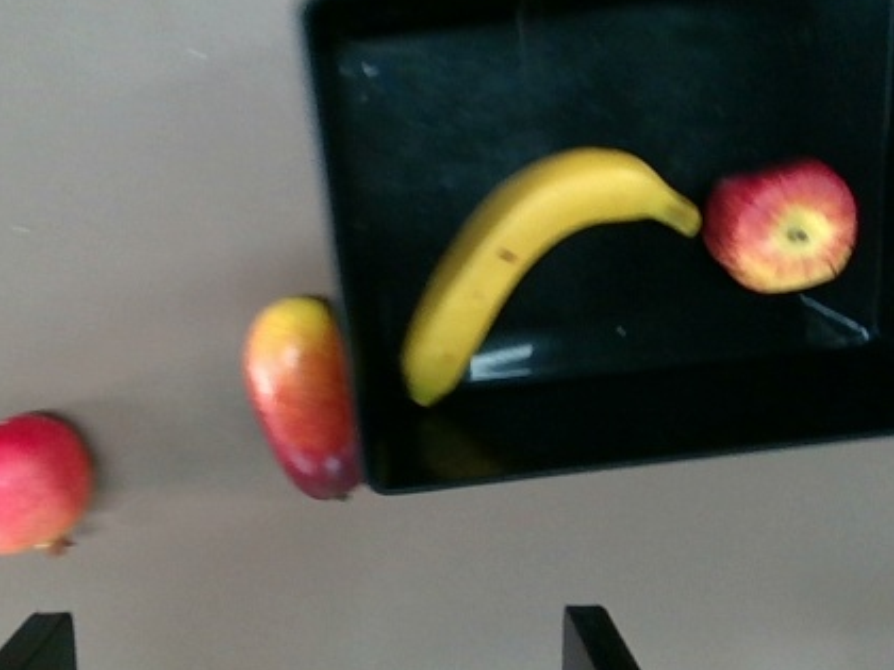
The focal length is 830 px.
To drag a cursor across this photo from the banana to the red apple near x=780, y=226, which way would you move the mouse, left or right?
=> right
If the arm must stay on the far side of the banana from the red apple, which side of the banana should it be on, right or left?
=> left
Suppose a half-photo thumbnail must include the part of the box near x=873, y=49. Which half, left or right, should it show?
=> right
